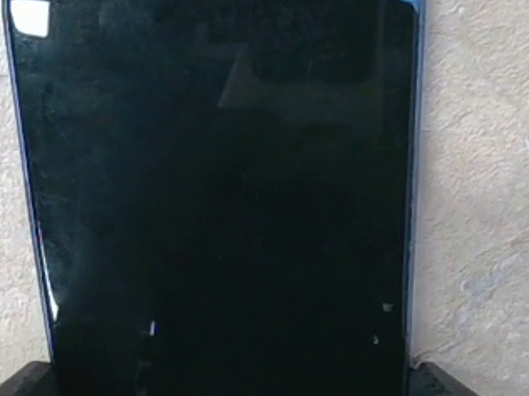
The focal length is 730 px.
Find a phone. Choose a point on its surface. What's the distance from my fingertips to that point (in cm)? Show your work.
Where the fingertips would meet: at (235, 379), depth ≈ 15.0 cm
Phone: at (216, 42), depth ≈ 12.5 cm
Ahead = object depth − fingertip depth = 12.5 − 15.0 = -2.5 cm
Right of the fingertips ≈ -0.3 cm
Down from the fingertips ≈ -6.0 cm
Total distance = √(ahead² + right² + down²) = √((-2.5)² + (-0.3)² + (-6.0)²) = 6.5 cm
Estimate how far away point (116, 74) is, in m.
0.128
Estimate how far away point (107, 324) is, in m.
0.145
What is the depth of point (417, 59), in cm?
12.5
